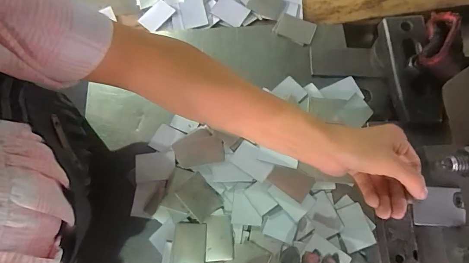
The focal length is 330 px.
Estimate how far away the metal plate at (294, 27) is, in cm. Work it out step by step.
Edges: (276, 22), (313, 36)
Real size ≈ 5.4 cm
Apparent size = √((313 − 276)² + (36 − 22)²) = 40 px
Depth = focal length × real size / apparent size = 330 × 5.4 / 40 = 44.6 cm
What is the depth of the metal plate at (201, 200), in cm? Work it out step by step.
Edges: (185, 181), (211, 213)
Real size ≈ 4.8 cm
Apparent size = √((211 − 185)² + (213 − 181)²) = 41 px
Depth = focal length × real size / apparent size = 330 × 4.8 / 41 = 38.6 cm
